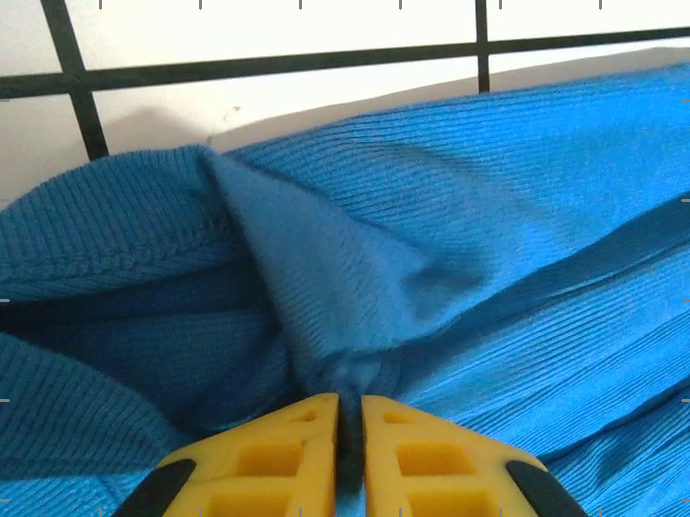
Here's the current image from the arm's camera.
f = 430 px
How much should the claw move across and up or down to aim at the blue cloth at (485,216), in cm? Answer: right: 3.7, up: 3.2
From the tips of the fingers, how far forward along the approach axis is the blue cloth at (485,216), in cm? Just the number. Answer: 4.0
